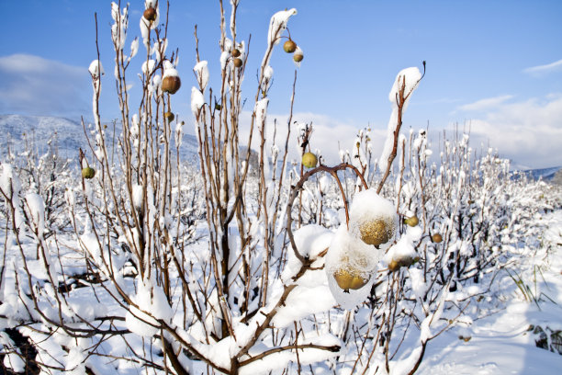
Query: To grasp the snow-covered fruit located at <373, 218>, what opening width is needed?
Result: about 83 mm
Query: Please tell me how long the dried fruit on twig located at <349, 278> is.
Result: about 60 mm
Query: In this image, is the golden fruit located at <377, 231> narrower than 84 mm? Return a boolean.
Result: true
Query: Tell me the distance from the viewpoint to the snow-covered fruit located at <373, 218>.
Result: about 609 mm
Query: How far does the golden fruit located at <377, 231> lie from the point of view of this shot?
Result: about 607 mm
